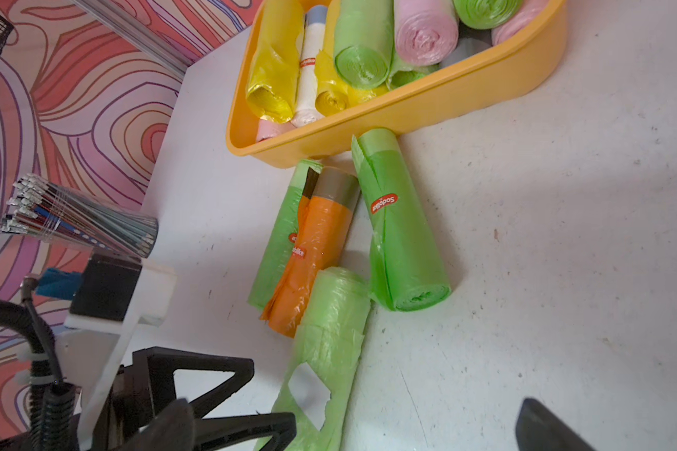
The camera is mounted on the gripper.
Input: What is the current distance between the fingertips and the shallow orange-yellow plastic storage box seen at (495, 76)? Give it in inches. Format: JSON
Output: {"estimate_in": 8.9}
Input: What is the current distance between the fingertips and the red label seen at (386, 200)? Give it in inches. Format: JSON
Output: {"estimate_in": 7.7}
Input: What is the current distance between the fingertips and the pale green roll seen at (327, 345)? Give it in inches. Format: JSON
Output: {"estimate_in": 6.8}
